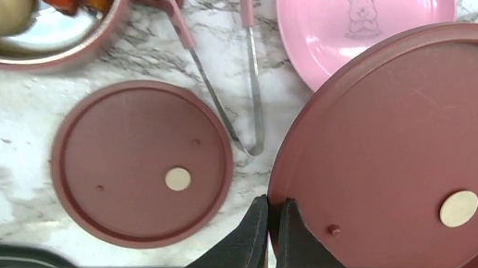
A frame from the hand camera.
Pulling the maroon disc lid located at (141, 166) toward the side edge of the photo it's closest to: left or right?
left
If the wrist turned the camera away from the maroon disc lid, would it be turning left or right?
right
